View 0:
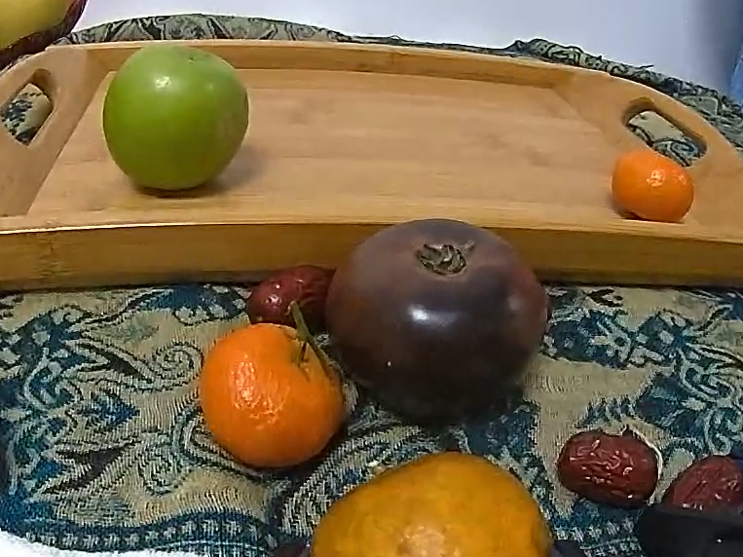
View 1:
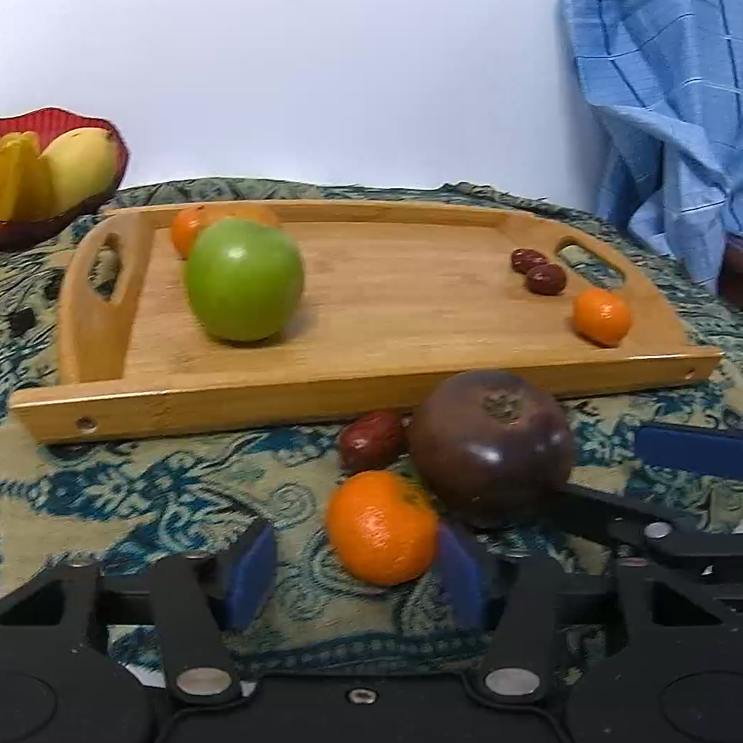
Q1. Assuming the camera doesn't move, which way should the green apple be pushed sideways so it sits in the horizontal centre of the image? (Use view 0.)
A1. Right

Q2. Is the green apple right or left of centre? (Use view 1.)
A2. Left

